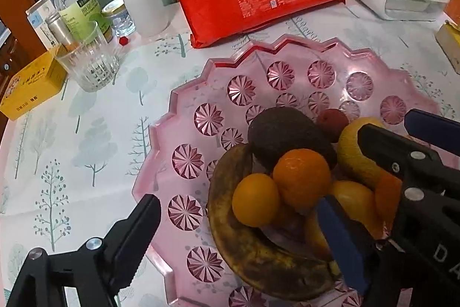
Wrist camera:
For the yellow fruit at (255, 201), the width is 3.1 cm.
The range from the camera to the yellow fruit at (255, 201) is 13.9 cm.
